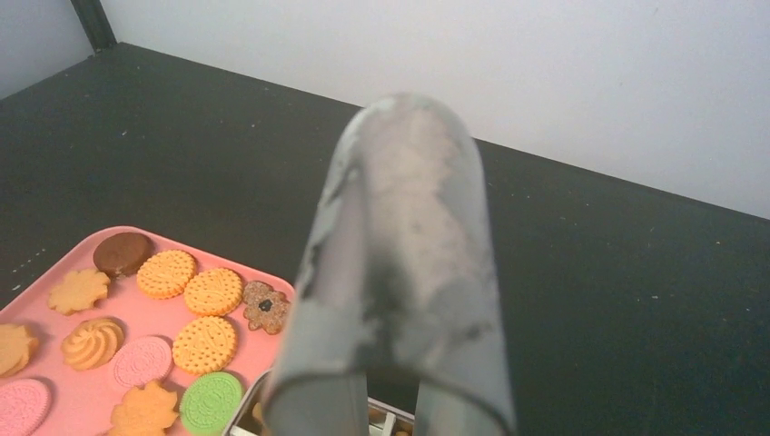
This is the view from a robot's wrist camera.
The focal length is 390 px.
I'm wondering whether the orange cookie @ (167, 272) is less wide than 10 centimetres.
Yes.
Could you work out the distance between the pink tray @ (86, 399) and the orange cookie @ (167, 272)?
10.8 centimetres.
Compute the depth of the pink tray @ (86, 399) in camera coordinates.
28.0 centimetres.
